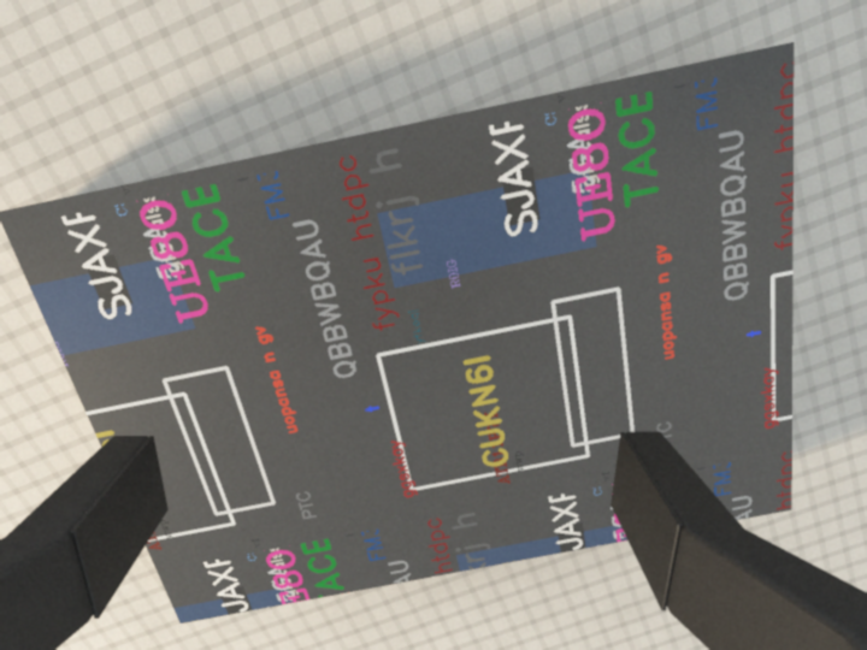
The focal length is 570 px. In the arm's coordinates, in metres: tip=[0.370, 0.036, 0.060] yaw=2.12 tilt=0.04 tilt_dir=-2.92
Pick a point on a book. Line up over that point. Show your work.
Book: pixel (438, 330)
Where the gripper would land: (398, 362)
Offset right in the image: about 0.013 m
Offset up in the image: about 0.011 m
Image right, in the arm's axes = (cos(yaw), sin(yaw)) = (cos(2.12), sin(2.12)) = (-0.522, 0.853)
Image up, in the arm's axes = (-sin(yaw), cos(yaw)) = (-0.853, -0.522)
Move = offset right * image right + offset up * image up = 0.013 * (-0.522, 0.853) + 0.011 * (-0.853, -0.522) = (-0.016, 0.005) m
Goal = tip + move = (0.370, 0.036) + (-0.016, 0.005) = (0.354, 0.041) m
Distance to move = sqrt((-0.016)^2 + 0.005^2) = 0.017 m
Lined up before the move (within 0.02 m)? 0.017 < 0.02, so yes
